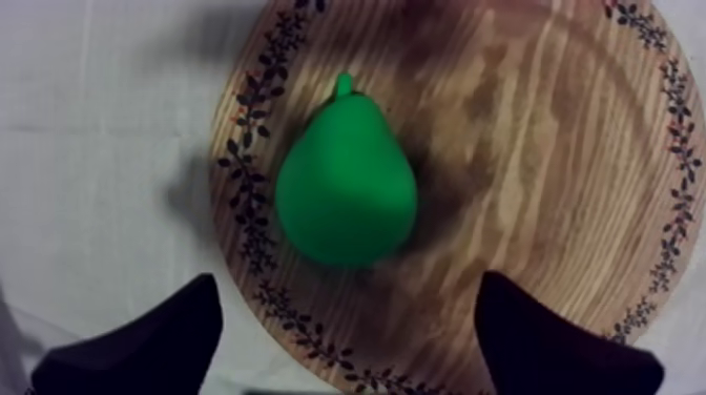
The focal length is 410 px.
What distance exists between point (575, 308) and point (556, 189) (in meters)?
0.08

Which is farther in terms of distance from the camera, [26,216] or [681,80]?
[26,216]

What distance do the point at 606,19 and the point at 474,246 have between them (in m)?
0.15

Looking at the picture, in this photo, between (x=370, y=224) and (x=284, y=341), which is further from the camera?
(x=284, y=341)

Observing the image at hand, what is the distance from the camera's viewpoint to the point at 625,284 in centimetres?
22.0

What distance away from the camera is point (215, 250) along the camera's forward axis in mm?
237

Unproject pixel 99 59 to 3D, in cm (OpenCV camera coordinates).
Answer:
(-17.2, -9.1, 21.4)

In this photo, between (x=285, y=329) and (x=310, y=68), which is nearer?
(x=310, y=68)

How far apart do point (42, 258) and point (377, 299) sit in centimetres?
26.7

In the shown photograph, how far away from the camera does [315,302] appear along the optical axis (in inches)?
9.19

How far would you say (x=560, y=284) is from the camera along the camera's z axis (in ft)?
0.74

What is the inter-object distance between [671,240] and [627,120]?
0.09 m

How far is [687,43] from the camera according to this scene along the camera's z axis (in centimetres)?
19.1

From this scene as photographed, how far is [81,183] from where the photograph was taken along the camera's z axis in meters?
0.23

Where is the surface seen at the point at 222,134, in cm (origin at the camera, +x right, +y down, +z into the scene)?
(-7.7, -3.5, 21.1)

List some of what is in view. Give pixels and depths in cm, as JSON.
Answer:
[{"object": "pear", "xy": [346, 183], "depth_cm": 16.7}, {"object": "board", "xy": [546, 168], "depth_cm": 21.4}]

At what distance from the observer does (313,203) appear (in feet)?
0.56

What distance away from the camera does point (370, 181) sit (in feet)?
0.56
